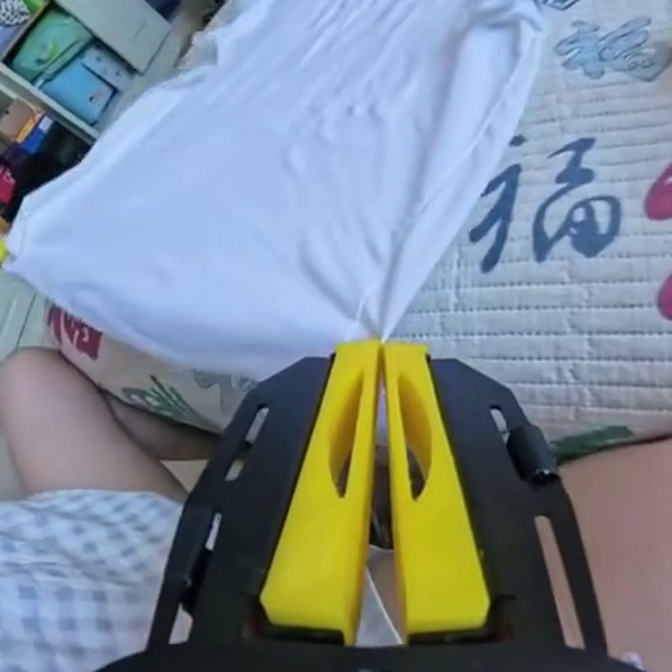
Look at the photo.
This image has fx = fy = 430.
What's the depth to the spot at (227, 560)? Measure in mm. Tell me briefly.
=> Along the camera's viewing axis, the spot at (227, 560) is 65 millimeters out.
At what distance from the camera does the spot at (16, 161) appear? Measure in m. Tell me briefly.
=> The range from the camera to the spot at (16, 161) is 1.794 meters.
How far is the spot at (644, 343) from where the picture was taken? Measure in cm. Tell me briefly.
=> The camera sees the spot at (644, 343) at a depth of 18.5 centimeters.
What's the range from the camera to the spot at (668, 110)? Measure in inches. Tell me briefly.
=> Along the camera's viewing axis, the spot at (668, 110) is 8.0 inches out.
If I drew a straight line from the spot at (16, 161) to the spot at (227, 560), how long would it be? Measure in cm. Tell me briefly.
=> The distance separating the spot at (16, 161) and the spot at (227, 560) is roughly 252.3 centimeters.
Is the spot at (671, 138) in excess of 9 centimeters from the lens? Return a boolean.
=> True
